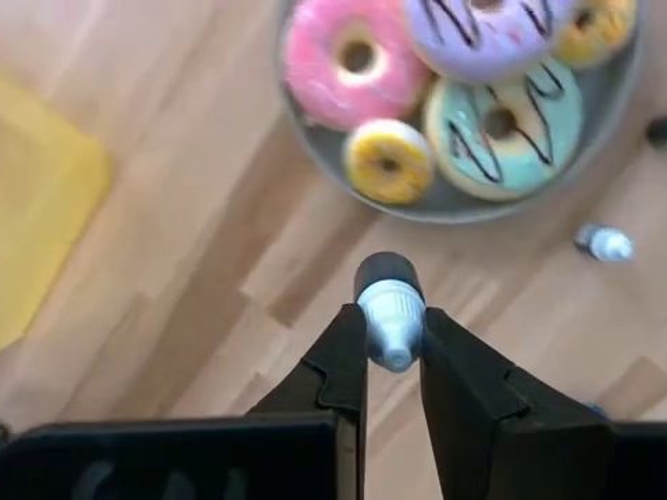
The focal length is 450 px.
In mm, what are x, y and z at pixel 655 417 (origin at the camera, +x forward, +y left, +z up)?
(267, -203, -106)

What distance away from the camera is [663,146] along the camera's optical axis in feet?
0.797

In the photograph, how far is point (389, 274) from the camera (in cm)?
11.4

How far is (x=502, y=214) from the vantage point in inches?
9.55

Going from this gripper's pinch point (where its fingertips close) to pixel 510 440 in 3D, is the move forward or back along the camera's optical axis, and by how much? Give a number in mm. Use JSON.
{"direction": "back", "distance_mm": 51}

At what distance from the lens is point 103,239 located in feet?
1.046

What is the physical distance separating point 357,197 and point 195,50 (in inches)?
5.38

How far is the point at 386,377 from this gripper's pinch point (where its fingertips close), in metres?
0.199

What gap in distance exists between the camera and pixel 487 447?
64mm

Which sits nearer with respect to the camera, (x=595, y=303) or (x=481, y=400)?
(x=481, y=400)

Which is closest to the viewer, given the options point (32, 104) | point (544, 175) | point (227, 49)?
point (544, 175)

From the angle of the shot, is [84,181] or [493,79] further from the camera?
[84,181]

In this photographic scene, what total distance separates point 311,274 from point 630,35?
0.220 metres

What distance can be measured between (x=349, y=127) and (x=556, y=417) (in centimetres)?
20.9

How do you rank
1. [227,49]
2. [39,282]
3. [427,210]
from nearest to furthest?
[427,210]
[227,49]
[39,282]

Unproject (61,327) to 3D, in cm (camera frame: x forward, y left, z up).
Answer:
(33.7, 19.6, -5.6)

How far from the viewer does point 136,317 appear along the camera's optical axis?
1.062 ft

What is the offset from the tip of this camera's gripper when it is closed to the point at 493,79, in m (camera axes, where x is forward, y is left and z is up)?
(0.097, -0.058, 0.100)

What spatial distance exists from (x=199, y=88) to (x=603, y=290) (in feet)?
0.921

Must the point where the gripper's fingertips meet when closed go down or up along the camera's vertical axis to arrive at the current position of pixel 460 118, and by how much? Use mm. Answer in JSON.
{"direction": "up", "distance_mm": 89}

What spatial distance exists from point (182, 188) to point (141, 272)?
67mm

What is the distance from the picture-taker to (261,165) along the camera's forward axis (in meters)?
0.290

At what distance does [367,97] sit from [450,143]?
0.166 feet

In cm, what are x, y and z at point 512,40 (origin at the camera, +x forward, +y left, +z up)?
(19.6, -8.0, 9.3)

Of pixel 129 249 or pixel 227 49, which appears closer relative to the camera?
pixel 227 49

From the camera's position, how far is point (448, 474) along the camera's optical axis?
82 mm

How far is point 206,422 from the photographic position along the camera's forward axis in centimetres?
3.6
